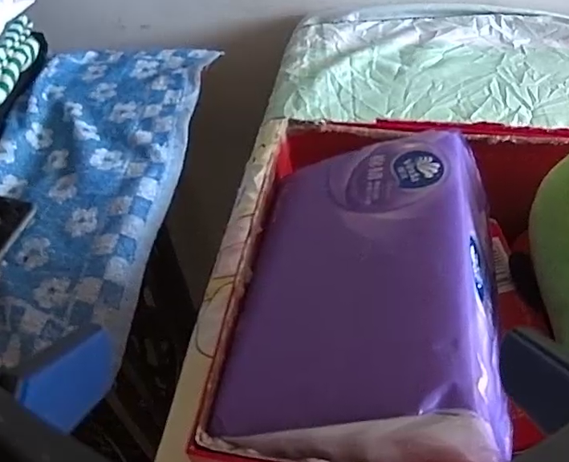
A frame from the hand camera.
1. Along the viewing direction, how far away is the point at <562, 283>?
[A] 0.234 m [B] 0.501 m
A
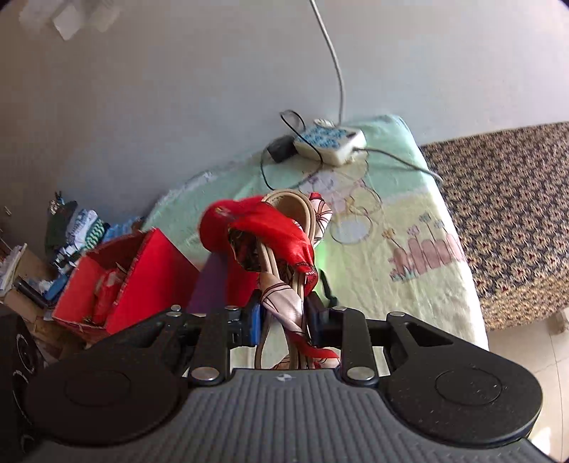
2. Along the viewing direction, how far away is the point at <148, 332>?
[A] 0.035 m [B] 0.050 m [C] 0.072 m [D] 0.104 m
C
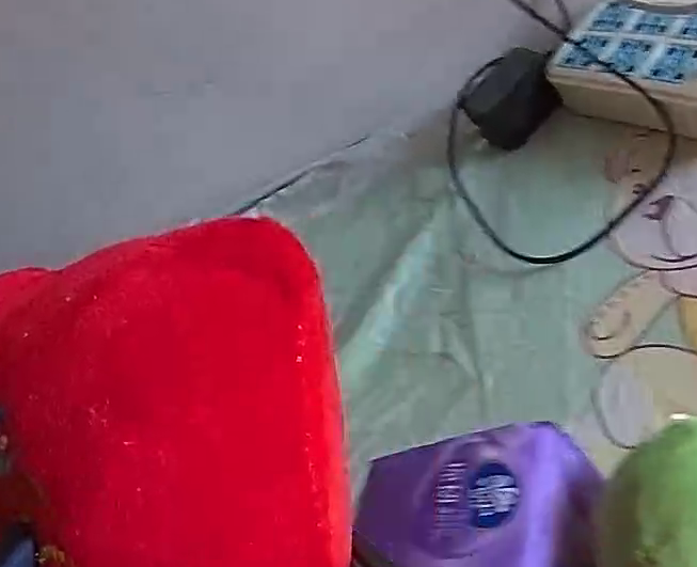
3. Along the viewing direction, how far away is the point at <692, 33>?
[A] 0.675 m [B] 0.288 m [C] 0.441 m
C
